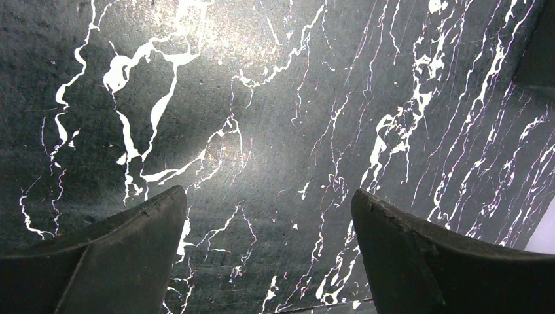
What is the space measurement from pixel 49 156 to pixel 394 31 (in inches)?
10.11

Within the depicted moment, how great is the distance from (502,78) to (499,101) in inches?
1.08

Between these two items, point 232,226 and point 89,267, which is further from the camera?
point 232,226

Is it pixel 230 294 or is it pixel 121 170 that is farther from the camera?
pixel 230 294

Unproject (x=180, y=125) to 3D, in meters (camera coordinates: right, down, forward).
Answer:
(-0.058, -0.022, 0.177)

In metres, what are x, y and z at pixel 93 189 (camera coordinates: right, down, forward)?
(-0.106, 0.018, 0.167)

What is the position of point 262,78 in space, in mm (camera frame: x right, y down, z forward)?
(-6, -55, 192)

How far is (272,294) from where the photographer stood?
26.9 cm

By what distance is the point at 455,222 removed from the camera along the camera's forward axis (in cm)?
39.1

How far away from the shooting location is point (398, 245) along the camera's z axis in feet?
0.309

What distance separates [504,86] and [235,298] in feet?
1.258

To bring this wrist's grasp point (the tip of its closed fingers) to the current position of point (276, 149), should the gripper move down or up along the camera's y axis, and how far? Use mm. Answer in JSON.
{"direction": "up", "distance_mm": 25}

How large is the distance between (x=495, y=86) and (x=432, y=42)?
0.134m

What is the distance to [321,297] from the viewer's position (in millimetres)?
306

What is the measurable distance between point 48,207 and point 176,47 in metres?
0.117

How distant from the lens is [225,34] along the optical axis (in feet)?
0.562

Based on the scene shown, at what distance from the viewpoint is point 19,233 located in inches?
6.17

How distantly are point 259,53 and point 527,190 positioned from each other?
540mm

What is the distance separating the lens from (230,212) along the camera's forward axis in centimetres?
21.6

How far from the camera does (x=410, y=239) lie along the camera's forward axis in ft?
0.283

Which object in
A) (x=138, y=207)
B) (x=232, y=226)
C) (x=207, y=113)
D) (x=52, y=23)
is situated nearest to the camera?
(x=138, y=207)

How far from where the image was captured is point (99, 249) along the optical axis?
75 millimetres

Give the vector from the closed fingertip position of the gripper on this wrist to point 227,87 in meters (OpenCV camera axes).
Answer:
(-0.027, -0.064, 0.034)

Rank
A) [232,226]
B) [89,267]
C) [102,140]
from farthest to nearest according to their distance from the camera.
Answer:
[232,226]
[102,140]
[89,267]

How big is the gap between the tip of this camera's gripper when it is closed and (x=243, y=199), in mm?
73

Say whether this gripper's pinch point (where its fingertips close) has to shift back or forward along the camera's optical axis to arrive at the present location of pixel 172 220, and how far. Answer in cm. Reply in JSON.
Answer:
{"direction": "back", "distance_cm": 2.1}

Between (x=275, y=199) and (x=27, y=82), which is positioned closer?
(x=27, y=82)
